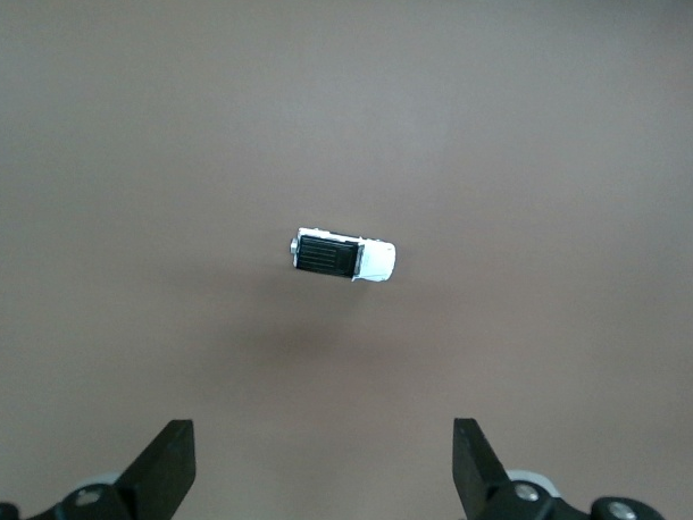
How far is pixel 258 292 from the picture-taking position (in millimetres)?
583

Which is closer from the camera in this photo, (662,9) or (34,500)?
(662,9)

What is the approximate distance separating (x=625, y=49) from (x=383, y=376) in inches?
20.58

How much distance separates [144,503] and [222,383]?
508 mm

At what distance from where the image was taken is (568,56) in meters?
0.543

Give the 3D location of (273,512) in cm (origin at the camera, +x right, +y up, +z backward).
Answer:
(-10.6, -36.8, -63.6)

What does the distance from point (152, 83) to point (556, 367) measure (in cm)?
64.9

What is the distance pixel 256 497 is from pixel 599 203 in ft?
2.058

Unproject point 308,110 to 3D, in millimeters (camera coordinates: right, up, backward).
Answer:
(-47, 186, -548)

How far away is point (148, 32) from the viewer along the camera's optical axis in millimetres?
529

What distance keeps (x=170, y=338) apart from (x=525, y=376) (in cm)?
48.9

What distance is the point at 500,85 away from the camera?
0.547 meters

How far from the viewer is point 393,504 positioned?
63.8 cm

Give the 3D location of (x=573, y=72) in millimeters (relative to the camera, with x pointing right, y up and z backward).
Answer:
(285, 237, -546)

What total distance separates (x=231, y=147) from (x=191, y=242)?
0.133 metres

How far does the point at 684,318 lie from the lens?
60.2 centimetres

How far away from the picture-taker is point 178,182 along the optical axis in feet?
1.831

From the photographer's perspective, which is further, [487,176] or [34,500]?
[34,500]

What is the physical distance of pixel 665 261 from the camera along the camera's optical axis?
58.8 cm

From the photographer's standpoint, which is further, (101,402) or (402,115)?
(101,402)

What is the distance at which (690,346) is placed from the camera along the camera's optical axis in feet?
1.997
